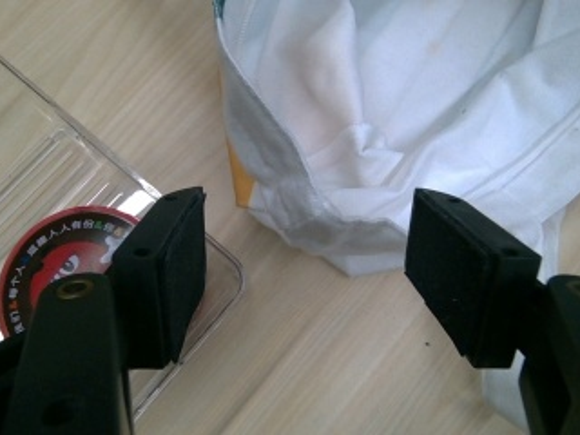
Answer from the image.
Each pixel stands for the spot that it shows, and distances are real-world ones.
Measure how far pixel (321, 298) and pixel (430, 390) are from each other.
About 78 millimeters.

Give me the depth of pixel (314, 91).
About 226 millimeters.

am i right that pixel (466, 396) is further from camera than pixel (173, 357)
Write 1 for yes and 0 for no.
1

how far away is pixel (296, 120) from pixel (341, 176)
About 49 millimeters.

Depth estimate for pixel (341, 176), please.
About 214 millimeters.

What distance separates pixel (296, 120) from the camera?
About 236 millimeters.

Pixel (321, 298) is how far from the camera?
About 224 millimeters.

